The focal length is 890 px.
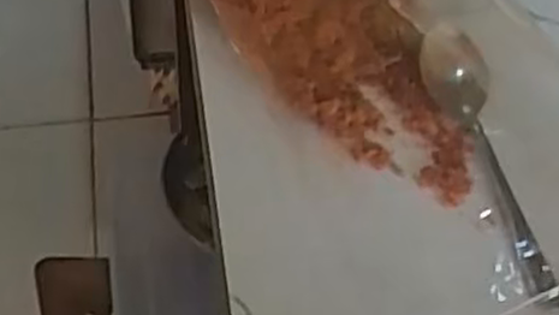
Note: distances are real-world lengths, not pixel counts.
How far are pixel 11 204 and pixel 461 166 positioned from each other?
1.151 m

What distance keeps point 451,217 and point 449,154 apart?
4.0 cm

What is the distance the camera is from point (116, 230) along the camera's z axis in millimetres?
1434

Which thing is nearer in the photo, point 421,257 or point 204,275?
point 421,257

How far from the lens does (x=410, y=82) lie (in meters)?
0.516

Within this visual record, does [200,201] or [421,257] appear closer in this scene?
[421,257]

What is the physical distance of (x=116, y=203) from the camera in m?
1.448

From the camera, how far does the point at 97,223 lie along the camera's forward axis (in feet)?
4.790

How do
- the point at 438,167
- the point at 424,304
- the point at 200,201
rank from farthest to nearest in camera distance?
1. the point at 200,201
2. the point at 438,167
3. the point at 424,304

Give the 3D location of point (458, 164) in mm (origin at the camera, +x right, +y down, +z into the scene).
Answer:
(100, 3, 497)

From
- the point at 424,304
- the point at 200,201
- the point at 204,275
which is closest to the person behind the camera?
the point at 424,304

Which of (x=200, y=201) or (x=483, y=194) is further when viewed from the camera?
(x=200, y=201)

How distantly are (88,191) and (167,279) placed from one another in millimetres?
423

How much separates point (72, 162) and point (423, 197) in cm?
110.7

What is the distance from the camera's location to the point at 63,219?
1.483m

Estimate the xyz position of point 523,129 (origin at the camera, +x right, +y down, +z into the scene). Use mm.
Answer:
(140, -16, 509)

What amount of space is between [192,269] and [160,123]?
0.435 meters

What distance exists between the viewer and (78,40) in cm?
177.7

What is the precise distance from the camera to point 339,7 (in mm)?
537

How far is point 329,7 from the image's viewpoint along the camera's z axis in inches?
21.12

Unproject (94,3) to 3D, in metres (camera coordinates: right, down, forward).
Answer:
(-0.359, -0.300, 1.723)

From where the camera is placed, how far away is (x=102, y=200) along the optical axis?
146.6 cm

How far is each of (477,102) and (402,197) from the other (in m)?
0.073
